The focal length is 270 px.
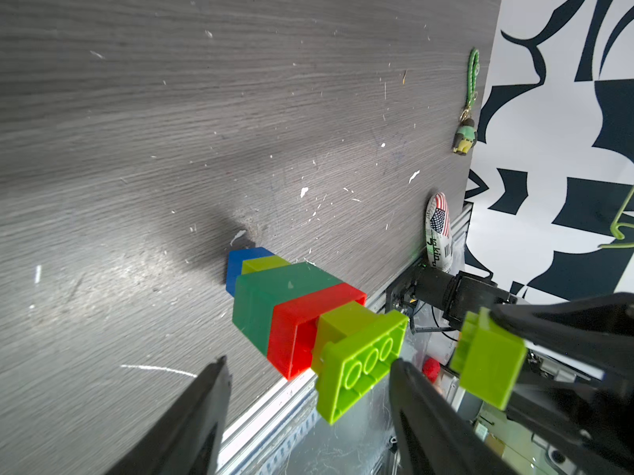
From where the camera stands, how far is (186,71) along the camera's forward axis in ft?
0.486

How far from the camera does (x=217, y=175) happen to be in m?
0.180

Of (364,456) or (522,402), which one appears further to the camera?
(364,456)

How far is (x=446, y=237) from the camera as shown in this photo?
484 millimetres

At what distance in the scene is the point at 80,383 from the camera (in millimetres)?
153

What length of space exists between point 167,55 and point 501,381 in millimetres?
226

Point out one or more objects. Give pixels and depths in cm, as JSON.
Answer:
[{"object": "lime square brick", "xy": [490, 365], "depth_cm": 12.6}]

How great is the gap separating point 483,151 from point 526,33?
212mm

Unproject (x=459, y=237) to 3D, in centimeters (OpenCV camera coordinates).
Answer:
(35.9, -0.1, 69.0)

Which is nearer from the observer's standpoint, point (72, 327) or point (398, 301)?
point (72, 327)

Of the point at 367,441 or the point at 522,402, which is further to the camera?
the point at 367,441

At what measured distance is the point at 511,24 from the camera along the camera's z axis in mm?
525

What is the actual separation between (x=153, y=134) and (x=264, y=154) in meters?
0.078

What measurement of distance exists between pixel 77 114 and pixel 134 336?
0.412 ft

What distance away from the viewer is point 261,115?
192mm

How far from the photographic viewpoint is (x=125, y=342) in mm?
166

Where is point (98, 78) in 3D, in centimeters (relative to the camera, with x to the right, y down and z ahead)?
(-10.6, -7.2, 12.2)

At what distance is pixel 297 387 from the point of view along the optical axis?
330 millimetres
